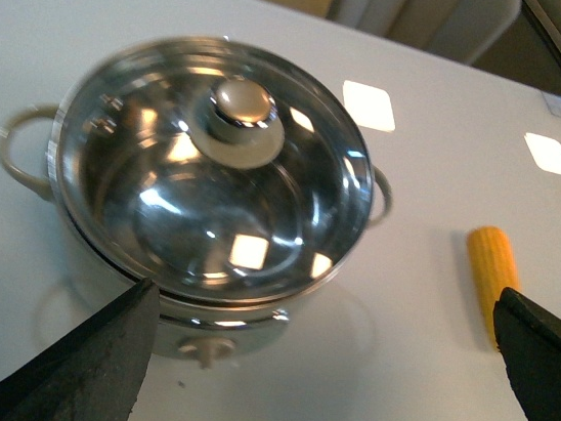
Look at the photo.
Input: Give me the range from the camera to the surface at x=383, y=331. [cm] A rough figure will do. Leave out the unit.
Output: 42
Input: Find the depth of the surface at x=396, y=278. [cm] A rough figure will do. Leave out the unit.
Output: 46
Input: I need to know which is nearer the camera, the surface at x=410, y=401 or the surface at x=338, y=74.
Output: surface at x=410, y=401
Input: Which is farther out, the surface at x=254, y=411 or the surface at x=560, y=338?
Output: surface at x=254, y=411
Input: What's the camera depth reading for the surface at x=302, y=78, in cm? A rough figure will do. Leave out the unit.
Output: 35
Input: Distance of the surface at x=410, y=401 relative to the surface at x=254, y=411, in cm? A rough figure will do. Leave out the unit.
Output: 16
